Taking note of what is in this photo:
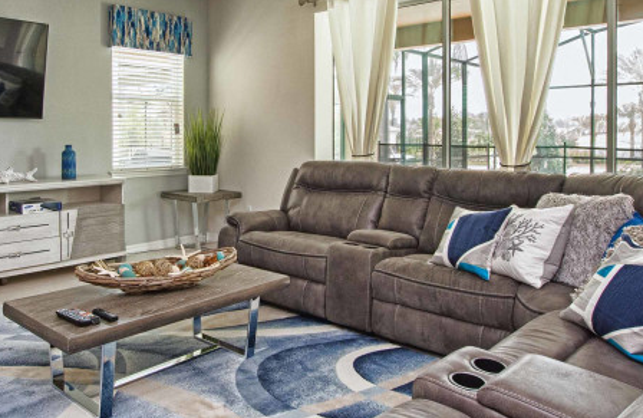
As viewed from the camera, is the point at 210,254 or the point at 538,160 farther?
the point at 538,160

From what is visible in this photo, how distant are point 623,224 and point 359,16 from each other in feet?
9.04

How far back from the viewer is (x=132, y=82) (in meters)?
5.38

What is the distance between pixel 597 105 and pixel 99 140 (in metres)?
4.00

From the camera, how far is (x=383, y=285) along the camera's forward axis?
332cm

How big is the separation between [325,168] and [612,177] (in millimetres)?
1863

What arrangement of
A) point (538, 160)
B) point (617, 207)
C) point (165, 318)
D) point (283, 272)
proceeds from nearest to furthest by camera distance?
point (165, 318) < point (617, 207) < point (283, 272) < point (538, 160)

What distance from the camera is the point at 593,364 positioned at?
6.45 feet

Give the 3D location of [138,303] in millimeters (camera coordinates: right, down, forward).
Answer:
(-785, 404, 2434)

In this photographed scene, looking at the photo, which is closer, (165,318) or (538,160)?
(165,318)

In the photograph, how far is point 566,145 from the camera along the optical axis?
14.3 ft

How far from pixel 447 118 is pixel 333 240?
63.9 inches

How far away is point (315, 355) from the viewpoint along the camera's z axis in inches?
122

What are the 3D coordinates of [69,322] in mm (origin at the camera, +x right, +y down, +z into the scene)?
(-977, 441, 2174)

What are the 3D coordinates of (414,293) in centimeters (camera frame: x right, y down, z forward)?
(46, 43, 319)

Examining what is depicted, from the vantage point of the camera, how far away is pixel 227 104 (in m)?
5.96

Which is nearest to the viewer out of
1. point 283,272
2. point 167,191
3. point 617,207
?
point 617,207

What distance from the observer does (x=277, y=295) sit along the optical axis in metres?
3.76

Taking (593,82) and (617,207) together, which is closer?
(617,207)

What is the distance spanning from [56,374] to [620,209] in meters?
2.65

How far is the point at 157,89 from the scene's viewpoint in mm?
5616

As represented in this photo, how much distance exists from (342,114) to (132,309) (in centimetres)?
326

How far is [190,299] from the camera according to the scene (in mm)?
2517
